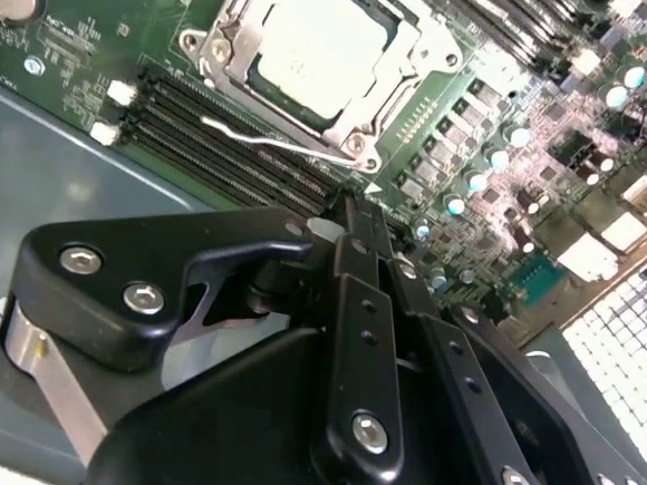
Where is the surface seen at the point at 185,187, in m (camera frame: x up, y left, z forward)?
(0.027, 0.068, 0.217)

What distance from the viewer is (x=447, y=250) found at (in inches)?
9.24

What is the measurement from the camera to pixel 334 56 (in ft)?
0.59

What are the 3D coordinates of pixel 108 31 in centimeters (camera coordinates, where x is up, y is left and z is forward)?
(8.9, 9.0, 18.4)

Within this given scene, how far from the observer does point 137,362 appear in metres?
0.07

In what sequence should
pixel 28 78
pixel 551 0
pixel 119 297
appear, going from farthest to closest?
pixel 28 78, pixel 551 0, pixel 119 297

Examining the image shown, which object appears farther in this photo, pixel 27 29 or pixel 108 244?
pixel 27 29

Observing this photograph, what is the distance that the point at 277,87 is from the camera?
0.616 feet

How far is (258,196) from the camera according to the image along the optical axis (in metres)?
0.22

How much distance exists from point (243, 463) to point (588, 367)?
18.5 centimetres

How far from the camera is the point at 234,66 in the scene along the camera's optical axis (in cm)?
18.4

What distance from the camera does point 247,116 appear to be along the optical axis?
0.656ft

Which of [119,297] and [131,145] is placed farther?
[131,145]

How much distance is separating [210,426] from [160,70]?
0.17 m

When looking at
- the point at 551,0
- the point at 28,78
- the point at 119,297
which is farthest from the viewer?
the point at 28,78

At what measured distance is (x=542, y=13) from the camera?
17.6cm

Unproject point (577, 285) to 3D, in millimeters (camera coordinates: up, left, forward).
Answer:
(-22, -126, 217)

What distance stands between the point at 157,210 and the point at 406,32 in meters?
0.13

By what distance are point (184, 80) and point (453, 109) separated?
0.394 feet

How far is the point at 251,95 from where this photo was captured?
0.19 meters

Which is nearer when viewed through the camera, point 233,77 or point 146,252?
point 146,252

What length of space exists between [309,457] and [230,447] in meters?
0.01

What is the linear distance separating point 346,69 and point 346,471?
6.32 inches
